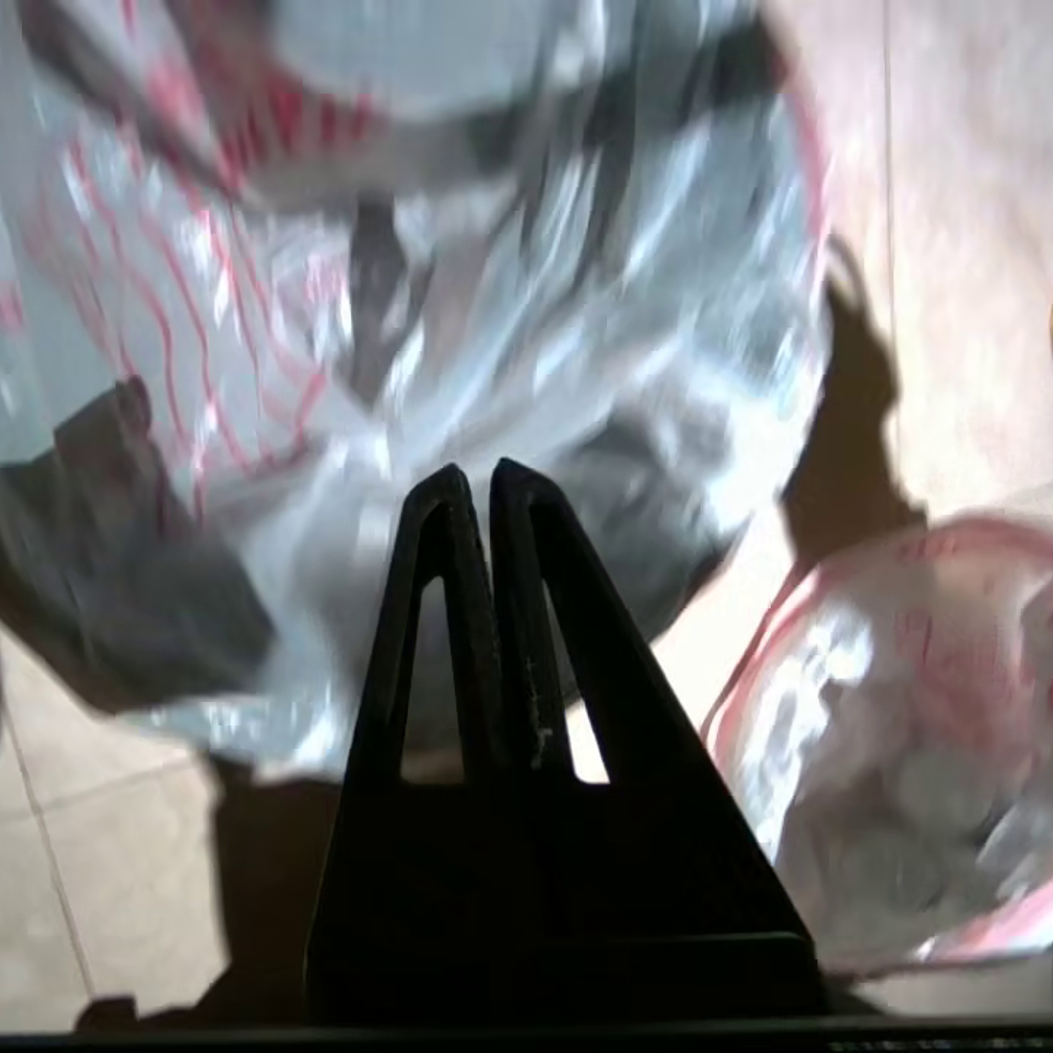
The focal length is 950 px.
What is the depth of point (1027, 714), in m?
0.553
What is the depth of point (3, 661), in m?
0.487
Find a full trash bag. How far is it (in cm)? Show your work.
Location: (938, 731)
Endpoints: (895, 531), (999, 960)
Size in the image = √((999 - 895)² + (960 - 531)²) = 441 px
Actual size ≈ 26.2 cm
Distance = focal length · actual size / size in the image = 950 · 26.2 / 441 = 56.4 cm
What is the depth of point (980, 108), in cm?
68.0
